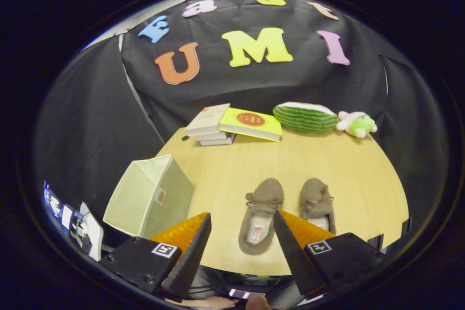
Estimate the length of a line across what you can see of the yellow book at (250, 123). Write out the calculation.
Physical span ≈ 27.2 cm
Edge pixels: (221, 118), (281, 129)
Span in the image = sqrt((281 - 221)^2 + (129 - 118)^2) = 61 px
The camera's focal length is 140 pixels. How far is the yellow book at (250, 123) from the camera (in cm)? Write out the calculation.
Distance from the camera = focal length * physical span / span in the image = 140 * 27.2 / 61 = 62.4 cm
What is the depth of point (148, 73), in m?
0.641
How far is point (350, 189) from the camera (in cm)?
31.1
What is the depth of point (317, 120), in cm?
50.4
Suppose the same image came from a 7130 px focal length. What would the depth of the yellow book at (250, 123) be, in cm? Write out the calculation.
Distance from the camera = focal length * physical span / span in the image = 7130 * 27.2 / 61 = 3179.3 cm
